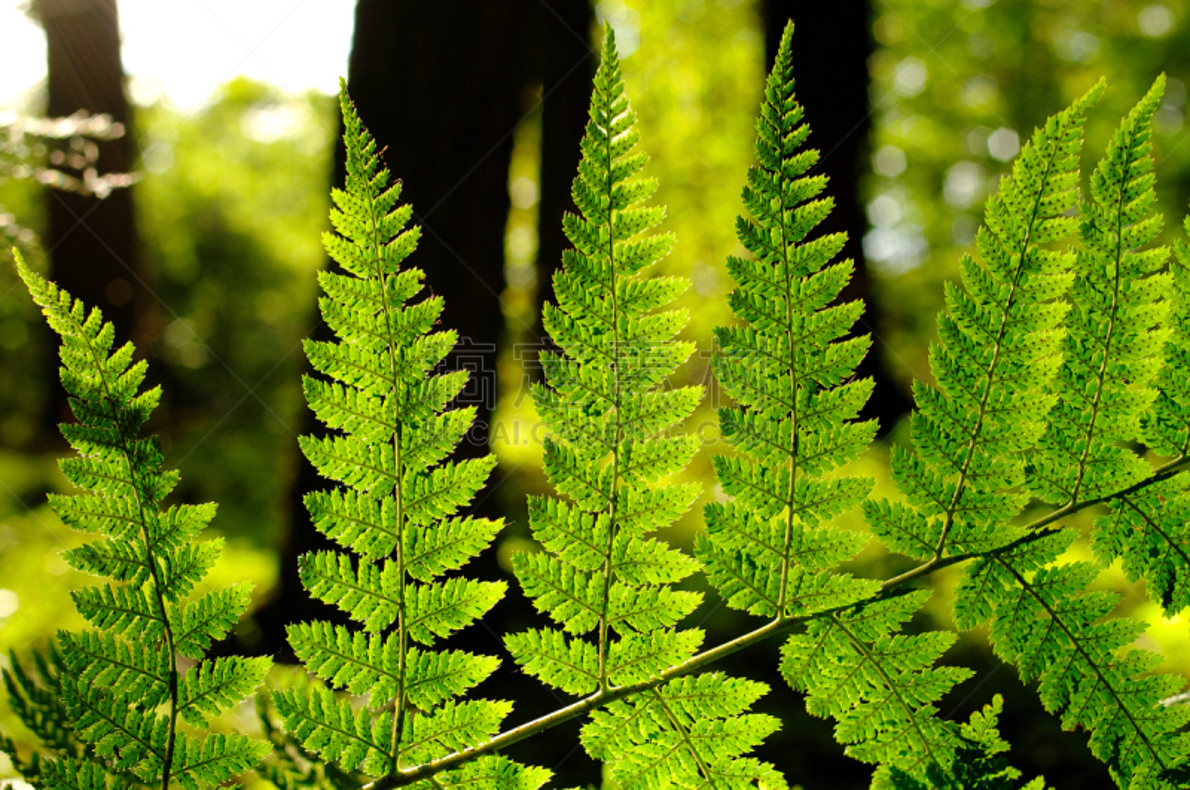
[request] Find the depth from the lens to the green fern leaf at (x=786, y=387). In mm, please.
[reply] about 170 mm
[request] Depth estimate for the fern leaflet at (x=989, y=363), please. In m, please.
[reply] about 0.171 m
